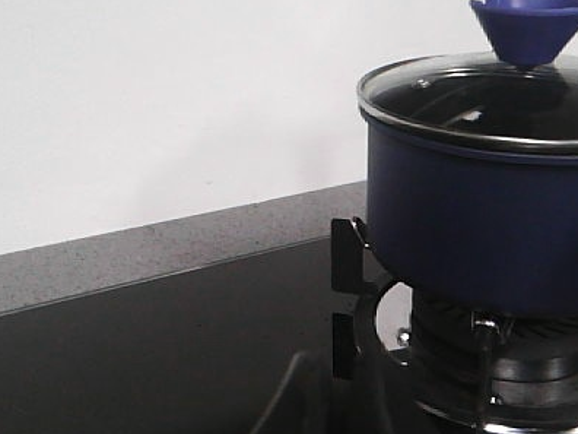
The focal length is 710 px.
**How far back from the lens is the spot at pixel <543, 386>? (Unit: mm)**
359 mm.

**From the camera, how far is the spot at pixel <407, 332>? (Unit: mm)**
387 mm.

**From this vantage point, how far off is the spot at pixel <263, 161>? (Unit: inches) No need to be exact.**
25 in.

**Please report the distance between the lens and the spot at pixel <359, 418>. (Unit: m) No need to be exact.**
0.10 m.

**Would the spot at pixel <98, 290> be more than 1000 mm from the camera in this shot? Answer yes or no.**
No.

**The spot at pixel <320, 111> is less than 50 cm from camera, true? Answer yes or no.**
No.

